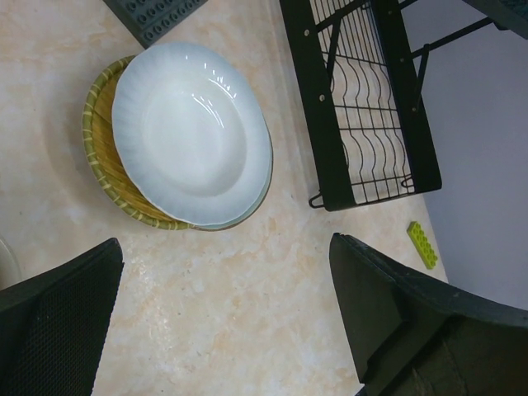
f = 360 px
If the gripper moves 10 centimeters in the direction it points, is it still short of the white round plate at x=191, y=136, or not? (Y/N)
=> Y.
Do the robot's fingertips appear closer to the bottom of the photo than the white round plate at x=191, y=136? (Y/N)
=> Y.
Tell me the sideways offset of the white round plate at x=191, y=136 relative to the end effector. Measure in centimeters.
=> 4.1 centimeters left.
